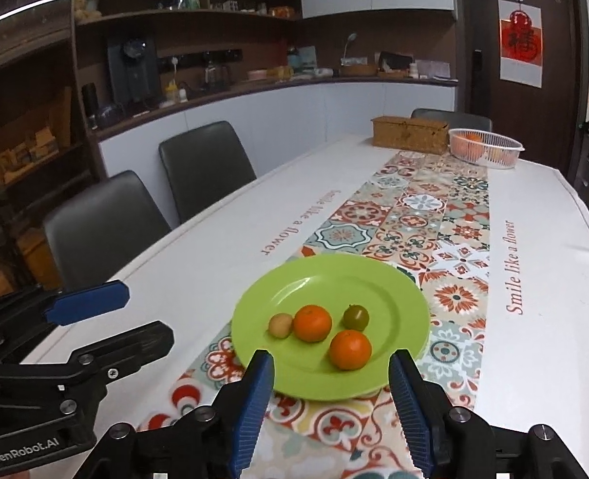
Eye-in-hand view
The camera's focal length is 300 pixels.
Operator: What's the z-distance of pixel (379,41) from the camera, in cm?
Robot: Roughly 176.1 centimeters.
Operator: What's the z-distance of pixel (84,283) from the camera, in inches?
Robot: Roughly 28.2 inches.
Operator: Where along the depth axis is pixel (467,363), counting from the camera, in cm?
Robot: Roughly 24.8 centimeters.
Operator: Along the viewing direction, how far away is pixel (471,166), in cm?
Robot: Roughly 76.6 centimeters.
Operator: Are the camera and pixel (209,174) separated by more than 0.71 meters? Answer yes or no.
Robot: Yes.
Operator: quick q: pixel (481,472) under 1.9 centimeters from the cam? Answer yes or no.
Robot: No.
